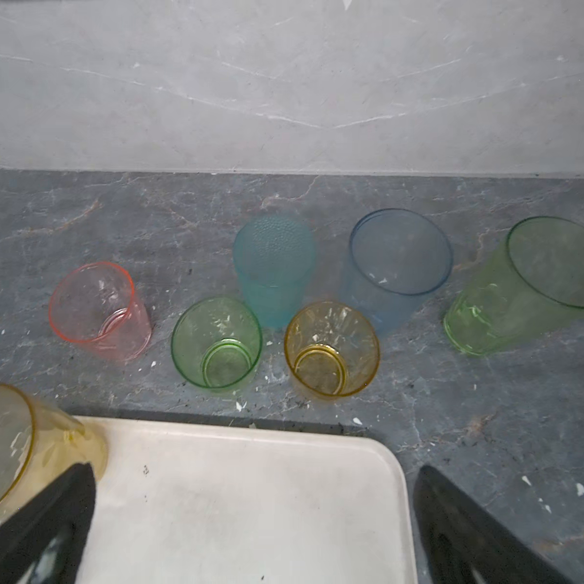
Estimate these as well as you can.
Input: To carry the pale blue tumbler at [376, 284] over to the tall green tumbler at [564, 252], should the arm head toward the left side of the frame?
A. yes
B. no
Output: B
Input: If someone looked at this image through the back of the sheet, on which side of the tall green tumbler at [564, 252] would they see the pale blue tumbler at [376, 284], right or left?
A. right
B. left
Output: A
